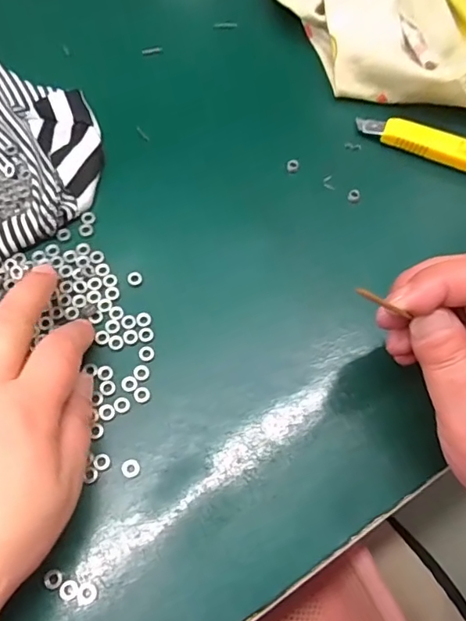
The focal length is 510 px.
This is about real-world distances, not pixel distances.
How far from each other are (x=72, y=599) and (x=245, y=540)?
80mm

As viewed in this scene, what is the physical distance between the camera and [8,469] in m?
0.187

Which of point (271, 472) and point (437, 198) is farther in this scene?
point (437, 198)

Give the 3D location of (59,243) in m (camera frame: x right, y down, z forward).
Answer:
(-0.098, -0.037, 0.292)

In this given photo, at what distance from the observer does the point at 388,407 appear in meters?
0.254

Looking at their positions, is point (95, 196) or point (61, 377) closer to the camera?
point (61, 377)

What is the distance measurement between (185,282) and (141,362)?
54mm

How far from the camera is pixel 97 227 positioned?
30.1cm

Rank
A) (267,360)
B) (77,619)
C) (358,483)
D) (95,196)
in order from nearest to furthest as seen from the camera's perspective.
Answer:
(77,619) → (358,483) → (267,360) → (95,196)

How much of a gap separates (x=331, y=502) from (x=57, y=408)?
0.133 m

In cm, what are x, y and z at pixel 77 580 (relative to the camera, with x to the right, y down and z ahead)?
(-6.9, 12.0, 21.7)

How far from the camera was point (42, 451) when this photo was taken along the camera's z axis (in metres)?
0.197

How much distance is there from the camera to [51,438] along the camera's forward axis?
0.203m

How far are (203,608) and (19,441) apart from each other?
10.8 centimetres

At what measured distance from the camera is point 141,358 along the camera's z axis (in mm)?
264

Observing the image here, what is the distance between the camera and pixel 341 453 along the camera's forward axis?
24.6 centimetres

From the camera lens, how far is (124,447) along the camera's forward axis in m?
0.245

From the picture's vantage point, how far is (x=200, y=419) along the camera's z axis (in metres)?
0.254

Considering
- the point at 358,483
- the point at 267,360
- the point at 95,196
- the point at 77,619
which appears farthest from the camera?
the point at 95,196

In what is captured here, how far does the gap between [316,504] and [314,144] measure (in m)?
0.221

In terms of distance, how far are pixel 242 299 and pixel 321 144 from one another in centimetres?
12.2

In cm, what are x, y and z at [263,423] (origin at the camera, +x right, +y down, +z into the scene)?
(1.5, 5.7, 25.2)

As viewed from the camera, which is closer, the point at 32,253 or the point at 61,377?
the point at 61,377
